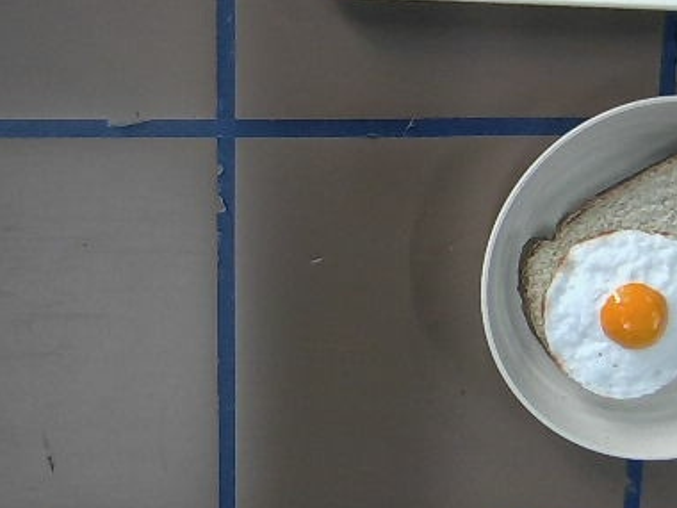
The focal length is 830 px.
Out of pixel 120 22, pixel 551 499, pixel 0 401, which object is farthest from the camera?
pixel 551 499

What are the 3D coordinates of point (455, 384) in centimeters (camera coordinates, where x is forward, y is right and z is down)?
(48.7, 6.7, 7.5)

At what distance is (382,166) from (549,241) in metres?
0.099

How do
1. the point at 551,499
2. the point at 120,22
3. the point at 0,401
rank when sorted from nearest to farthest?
the point at 120,22 < the point at 0,401 < the point at 551,499

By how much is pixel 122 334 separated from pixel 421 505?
0.667 feet

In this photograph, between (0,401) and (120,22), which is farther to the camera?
(0,401)

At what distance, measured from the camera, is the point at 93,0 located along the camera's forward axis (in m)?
0.426

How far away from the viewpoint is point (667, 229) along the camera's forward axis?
18.22 inches

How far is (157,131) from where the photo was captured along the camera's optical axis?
442mm

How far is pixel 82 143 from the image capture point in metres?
0.439

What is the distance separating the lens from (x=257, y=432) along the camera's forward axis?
1.573 feet

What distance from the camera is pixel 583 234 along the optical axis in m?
0.460

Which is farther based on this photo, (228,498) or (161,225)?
(228,498)

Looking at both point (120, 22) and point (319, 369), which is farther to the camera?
point (319, 369)

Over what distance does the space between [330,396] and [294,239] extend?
94 millimetres

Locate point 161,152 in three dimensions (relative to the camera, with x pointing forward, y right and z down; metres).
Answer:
(0.444, -0.097, -0.056)

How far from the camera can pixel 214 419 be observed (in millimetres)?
476

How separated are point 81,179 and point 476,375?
0.250 meters

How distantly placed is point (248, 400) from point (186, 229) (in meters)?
0.106

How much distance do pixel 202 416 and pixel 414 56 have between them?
0.770ft

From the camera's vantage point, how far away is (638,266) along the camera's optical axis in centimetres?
45.7

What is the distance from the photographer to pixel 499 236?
0.449 meters

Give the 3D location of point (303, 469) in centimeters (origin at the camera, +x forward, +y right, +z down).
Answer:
(48.7, -2.1, 12.6)
